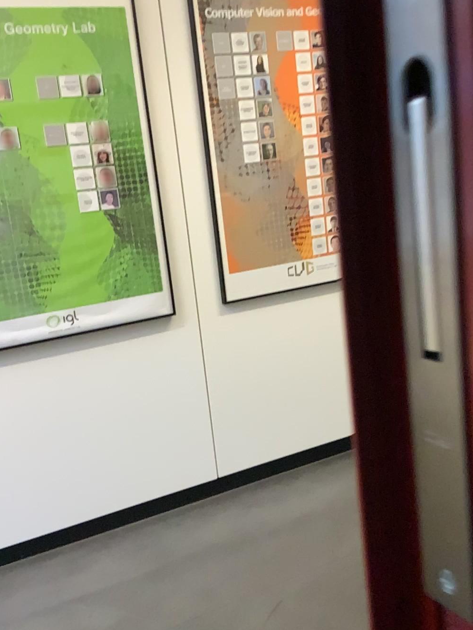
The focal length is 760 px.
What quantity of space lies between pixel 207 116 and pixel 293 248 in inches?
27.2

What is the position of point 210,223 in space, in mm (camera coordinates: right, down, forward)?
(-106, -382, 3155)

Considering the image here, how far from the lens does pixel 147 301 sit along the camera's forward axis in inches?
120

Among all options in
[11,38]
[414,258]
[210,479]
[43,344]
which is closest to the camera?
[414,258]

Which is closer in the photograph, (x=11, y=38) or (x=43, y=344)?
(x=11, y=38)

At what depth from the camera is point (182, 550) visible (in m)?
2.88

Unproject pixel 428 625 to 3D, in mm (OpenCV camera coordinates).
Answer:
(82, 132, 322)

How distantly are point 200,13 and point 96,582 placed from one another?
220 cm

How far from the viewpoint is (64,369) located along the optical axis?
2.96 meters

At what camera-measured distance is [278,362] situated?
11.3 feet

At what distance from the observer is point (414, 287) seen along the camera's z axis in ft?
0.90

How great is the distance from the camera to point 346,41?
0.25 meters

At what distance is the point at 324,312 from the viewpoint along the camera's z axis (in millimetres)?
3501

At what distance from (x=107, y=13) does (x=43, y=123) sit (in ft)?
1.61

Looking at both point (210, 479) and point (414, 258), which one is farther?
point (210, 479)

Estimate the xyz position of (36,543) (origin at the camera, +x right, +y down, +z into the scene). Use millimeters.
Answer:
(-788, 902, 3016)

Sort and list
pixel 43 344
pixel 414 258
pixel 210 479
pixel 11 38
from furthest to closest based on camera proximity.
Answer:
pixel 210 479
pixel 43 344
pixel 11 38
pixel 414 258

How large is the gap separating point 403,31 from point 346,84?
0.10ft

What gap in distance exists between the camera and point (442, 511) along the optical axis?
31 centimetres

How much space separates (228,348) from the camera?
329 centimetres

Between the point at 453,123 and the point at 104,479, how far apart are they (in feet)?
9.86

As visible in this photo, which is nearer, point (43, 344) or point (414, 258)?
point (414, 258)

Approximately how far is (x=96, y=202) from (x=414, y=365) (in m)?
2.72
